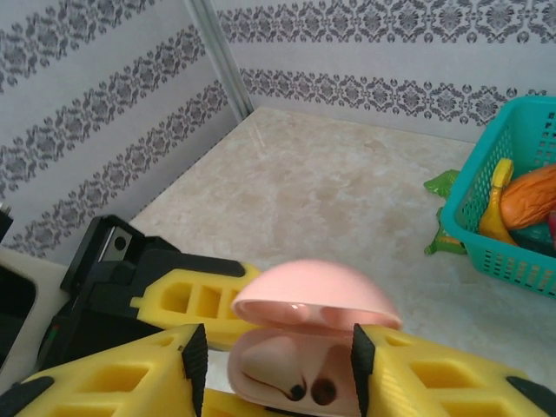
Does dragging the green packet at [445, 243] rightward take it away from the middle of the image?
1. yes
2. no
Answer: 1. yes
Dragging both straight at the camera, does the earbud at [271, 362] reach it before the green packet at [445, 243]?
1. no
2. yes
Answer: 2. yes
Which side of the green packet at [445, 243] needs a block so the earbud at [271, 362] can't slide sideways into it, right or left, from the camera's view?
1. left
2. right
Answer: 1. left
